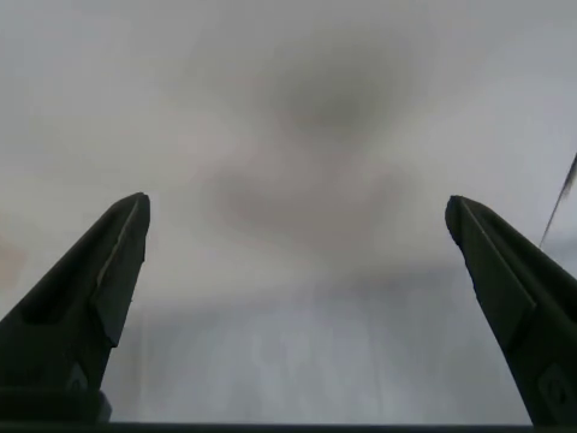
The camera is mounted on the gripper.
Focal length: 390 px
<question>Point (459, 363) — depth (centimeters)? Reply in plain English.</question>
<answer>In camera coordinates, point (459, 363) has a depth of 63.9 centimeters.</answer>
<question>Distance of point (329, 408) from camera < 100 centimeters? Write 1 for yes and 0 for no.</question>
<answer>1</answer>
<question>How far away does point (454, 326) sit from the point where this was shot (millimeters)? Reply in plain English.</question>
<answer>From the viewpoint of this photo, point (454, 326) is 653 millimeters away.</answer>
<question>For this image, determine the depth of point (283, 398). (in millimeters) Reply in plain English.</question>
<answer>The z-distance from the camera to point (283, 398) is 767 millimeters.</answer>
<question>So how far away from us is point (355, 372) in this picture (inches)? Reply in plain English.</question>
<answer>Point (355, 372) lies at roughly 28.1 inches from the camera.</answer>
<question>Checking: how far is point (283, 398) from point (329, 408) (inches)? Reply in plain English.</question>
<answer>Measured in 3D, the distance from point (283, 398) to point (329, 408) is 3.9 inches.</answer>
